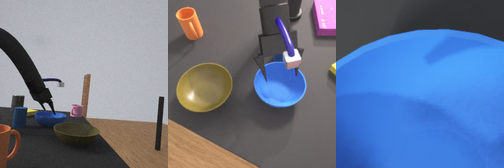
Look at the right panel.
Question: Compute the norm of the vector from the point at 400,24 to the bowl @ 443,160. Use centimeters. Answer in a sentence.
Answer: The distance separating the point at 400,24 and the bowl @ 443,160 is roughly 8.6 centimeters.

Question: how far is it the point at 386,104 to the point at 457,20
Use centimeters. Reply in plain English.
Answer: Straight-line distance, the point at 386,104 to the point at 457,20: 6.7 centimeters.

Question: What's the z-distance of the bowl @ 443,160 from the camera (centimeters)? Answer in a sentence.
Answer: Measured from the camera, the bowl @ 443,160 is 18.1 centimeters away.

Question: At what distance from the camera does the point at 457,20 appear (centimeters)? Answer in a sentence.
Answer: The distance from the camera to the point at 457,20 is 19.4 centimeters.

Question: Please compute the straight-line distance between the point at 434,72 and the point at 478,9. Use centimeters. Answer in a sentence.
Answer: Measured point to point, the point at 434,72 and the point at 478,9 are 5.4 centimeters apart.

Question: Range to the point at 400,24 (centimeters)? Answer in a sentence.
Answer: The camera sees the point at 400,24 at a depth of 19.5 centimeters.

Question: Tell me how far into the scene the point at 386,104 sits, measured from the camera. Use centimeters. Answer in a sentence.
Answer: The point at 386,104 has a depth from the camera of 17.8 centimeters.

